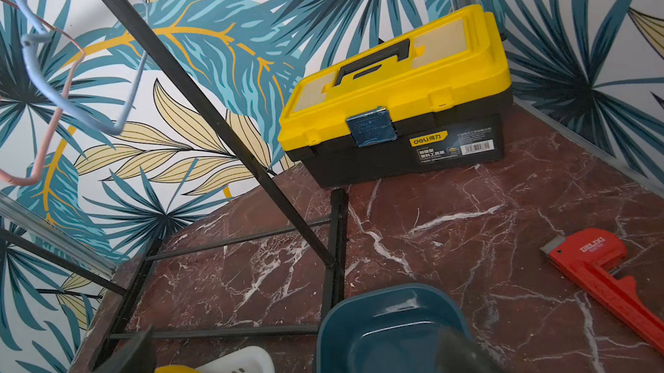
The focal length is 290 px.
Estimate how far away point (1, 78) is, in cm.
61.8
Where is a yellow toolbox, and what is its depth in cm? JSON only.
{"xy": [401, 109], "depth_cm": 41.0}
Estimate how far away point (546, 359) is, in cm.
28.0
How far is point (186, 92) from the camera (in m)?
0.28
